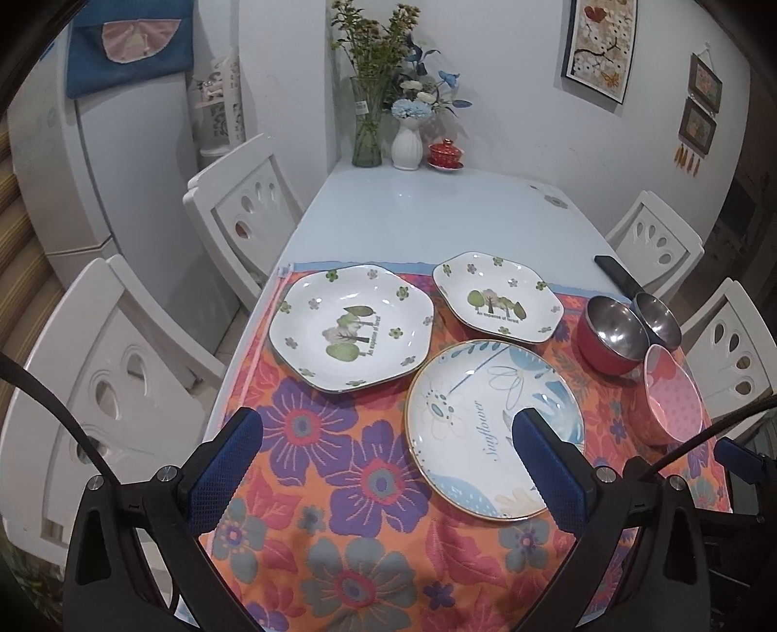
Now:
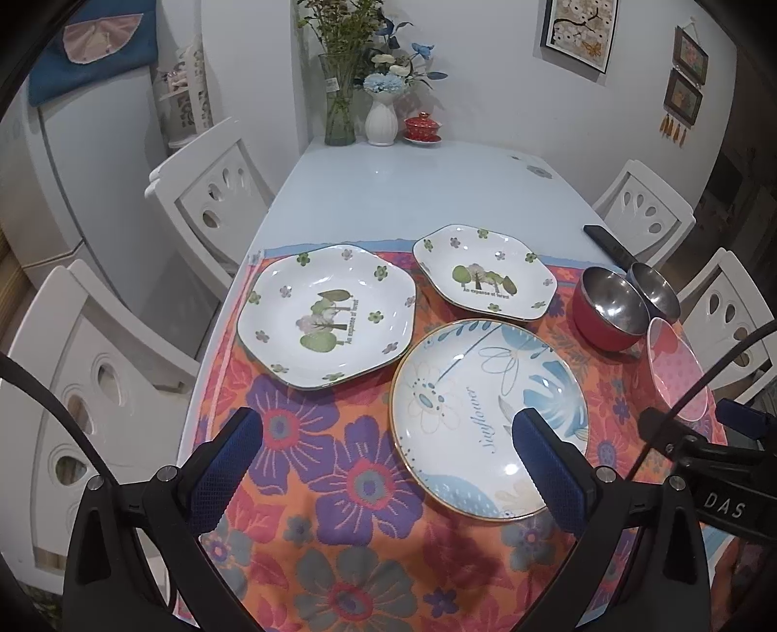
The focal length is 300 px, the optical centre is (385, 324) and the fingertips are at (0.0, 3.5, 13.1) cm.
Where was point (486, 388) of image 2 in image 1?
[492, 403]
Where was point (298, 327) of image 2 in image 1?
[324, 337]
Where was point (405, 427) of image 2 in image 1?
[417, 432]
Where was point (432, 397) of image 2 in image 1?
[443, 407]
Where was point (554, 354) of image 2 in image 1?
[557, 375]
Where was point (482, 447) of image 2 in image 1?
[486, 454]
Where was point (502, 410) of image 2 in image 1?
[506, 423]
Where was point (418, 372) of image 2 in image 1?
[432, 384]
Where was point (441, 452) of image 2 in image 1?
[448, 456]
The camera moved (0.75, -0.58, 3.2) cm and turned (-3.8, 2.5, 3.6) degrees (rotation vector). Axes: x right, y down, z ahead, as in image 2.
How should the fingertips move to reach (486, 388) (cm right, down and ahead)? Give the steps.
Match in image 1: (492, 403)
Lens distortion: too large to triangulate
Estimated depth ≈ 27.7 cm
Right of the camera ≈ 9.9 cm
Down from the camera ≈ 6.3 cm
Offset = (right, down, depth) - fingertips = (9.9, 6.3, 27.7) - (0.0, 3.5, 13.1) = (9.9, 2.8, 14.6) cm
Between the fingers? no
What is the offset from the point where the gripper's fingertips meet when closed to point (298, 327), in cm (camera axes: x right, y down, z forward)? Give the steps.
Match in image 1: (324, 337)
Lens distortion: too large to triangulate
Estimated depth ≈ 31.6 cm
Right of the camera ≈ -9.5 cm
Down from the camera ≈ 0.3 cm
Offset = (right, down, depth) - fingertips = (-9.5, 0.3, 31.6) - (0.0, 3.5, 13.1) = (-9.5, -3.2, 18.5) cm
Between the fingers? no
